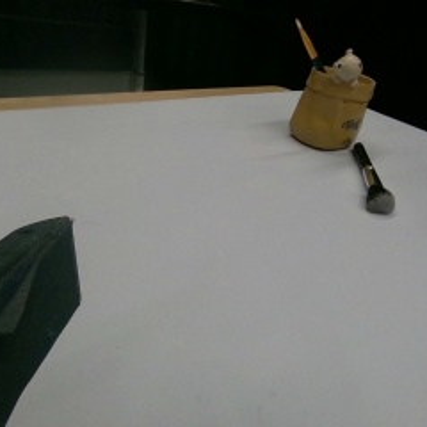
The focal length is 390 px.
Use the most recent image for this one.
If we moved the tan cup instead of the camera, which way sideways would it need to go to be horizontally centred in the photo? left
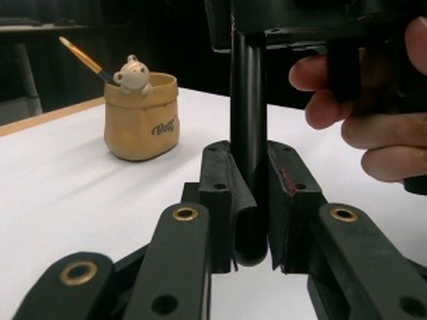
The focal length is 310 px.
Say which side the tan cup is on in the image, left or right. left
